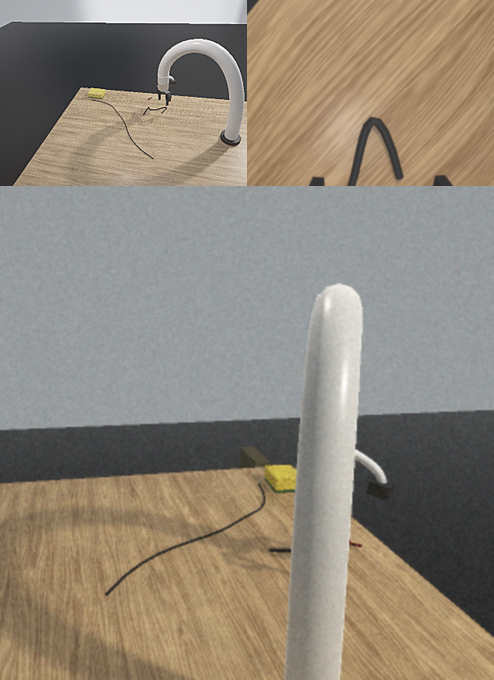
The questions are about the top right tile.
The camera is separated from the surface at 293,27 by 13.6 cm.
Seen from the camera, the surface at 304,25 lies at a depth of 13.6 cm.
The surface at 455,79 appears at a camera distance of 15.3 cm.
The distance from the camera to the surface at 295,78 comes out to 14.2 cm.
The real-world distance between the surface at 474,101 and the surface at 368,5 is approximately 11.7 cm.
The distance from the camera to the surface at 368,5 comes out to 13.8 cm.
